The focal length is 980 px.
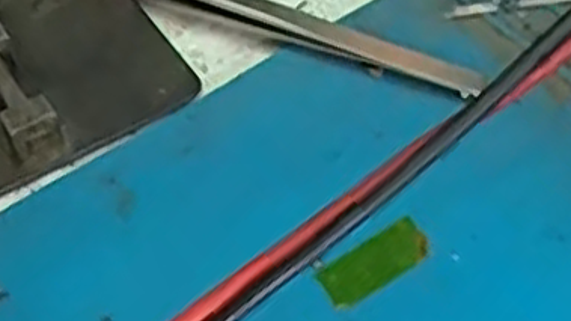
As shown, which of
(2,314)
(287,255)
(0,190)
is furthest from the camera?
(0,190)

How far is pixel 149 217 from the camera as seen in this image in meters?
0.203

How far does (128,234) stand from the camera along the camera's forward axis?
0.659 ft

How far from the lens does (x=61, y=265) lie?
0.641 ft

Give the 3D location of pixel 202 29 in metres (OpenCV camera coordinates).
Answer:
(-0.020, -0.032, 0.239)

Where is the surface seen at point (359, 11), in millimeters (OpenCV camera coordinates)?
(18, -37, 241)

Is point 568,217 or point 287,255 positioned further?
point 568,217

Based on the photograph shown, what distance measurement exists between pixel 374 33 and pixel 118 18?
6.3cm

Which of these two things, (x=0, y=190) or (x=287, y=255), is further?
(x=0, y=190)

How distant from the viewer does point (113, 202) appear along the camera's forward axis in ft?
0.673

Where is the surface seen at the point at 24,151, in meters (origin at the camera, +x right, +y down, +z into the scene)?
(-0.056, -0.002, 0.207)

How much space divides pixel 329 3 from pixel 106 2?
56 mm

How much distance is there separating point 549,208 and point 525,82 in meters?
0.053

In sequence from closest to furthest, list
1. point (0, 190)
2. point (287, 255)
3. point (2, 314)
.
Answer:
point (287, 255) → point (2, 314) → point (0, 190)

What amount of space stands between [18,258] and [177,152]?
0.041m

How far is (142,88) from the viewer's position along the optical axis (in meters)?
0.222

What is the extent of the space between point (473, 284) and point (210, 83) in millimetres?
76

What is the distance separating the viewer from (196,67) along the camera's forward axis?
23.1 cm

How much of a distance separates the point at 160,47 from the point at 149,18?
1.2 centimetres

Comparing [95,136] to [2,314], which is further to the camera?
[95,136]

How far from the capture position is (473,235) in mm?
200

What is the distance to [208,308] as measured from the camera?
0.512 ft

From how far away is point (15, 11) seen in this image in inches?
9.40
